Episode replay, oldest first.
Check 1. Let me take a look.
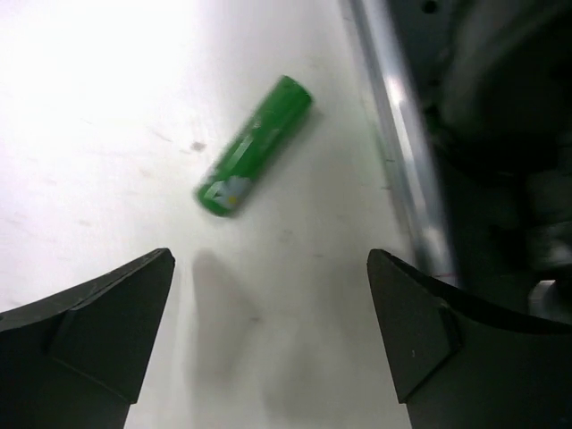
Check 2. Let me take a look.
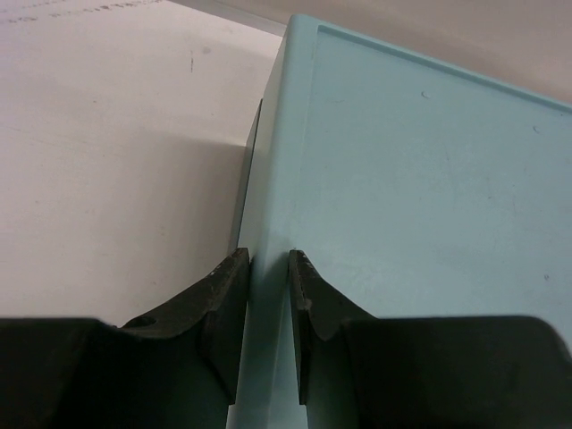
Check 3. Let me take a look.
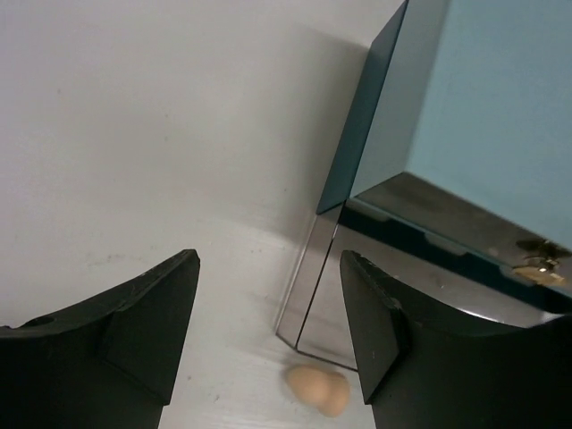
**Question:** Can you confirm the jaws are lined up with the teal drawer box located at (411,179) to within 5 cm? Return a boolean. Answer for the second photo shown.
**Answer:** false

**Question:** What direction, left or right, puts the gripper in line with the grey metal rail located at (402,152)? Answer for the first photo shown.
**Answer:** right

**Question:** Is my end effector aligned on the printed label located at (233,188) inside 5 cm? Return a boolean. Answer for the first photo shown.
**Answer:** true

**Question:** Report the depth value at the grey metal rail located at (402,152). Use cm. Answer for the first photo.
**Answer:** 15.3 cm

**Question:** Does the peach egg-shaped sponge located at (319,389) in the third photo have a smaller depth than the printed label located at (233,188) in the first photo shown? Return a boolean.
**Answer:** false

